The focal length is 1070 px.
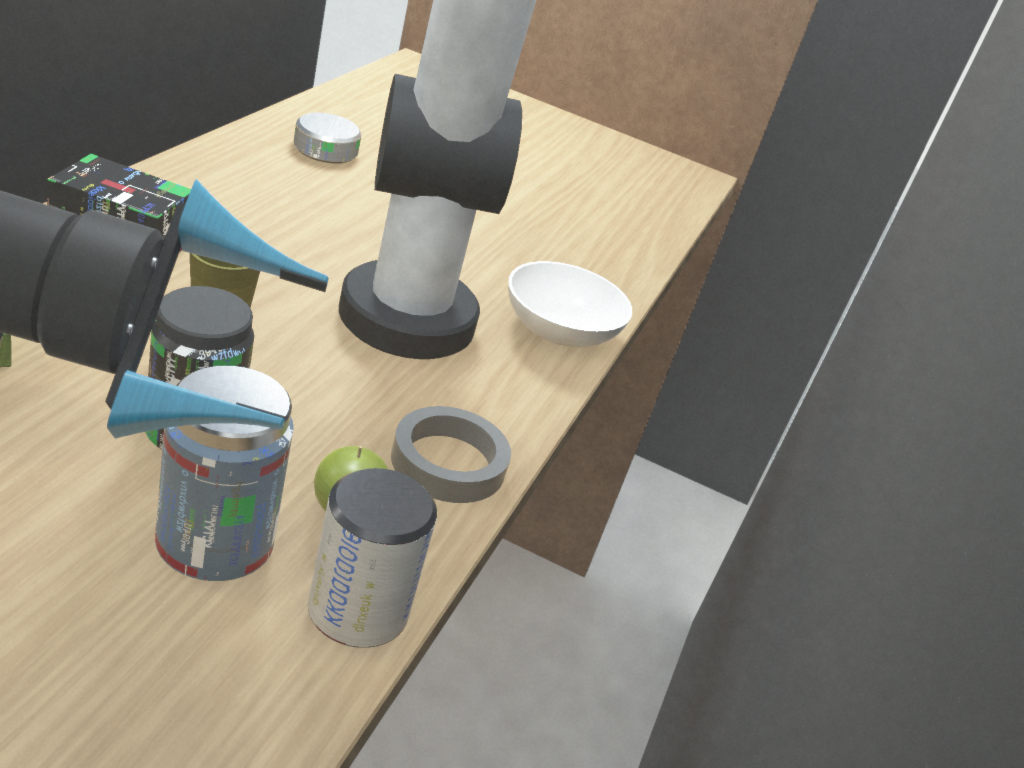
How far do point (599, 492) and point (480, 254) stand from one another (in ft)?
2.99

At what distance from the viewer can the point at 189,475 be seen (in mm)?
712

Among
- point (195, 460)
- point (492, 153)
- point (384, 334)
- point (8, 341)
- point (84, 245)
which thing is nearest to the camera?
point (84, 245)

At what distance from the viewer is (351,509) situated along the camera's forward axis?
2.319 ft

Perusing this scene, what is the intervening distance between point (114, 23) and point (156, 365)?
2.464ft

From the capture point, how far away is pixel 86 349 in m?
0.48

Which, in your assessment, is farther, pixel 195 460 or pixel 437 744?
pixel 437 744

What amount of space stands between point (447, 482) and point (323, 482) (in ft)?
0.37

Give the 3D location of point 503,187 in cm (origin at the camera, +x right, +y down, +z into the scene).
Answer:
(-0.8, -18.0, 98.0)

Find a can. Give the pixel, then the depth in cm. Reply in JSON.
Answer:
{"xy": [327, 138], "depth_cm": 135.9}

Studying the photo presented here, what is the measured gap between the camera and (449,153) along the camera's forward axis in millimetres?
959

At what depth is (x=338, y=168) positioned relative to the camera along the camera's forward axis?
137.5 centimetres

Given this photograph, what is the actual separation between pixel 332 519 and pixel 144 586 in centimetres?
15.7

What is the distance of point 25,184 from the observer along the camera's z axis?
1349 mm

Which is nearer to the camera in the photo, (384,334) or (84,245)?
(84,245)

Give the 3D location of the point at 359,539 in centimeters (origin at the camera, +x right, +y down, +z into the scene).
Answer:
(-9.9, 10.1, 69.5)

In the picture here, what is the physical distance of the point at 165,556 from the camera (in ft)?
2.51

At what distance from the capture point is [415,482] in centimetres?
74.5
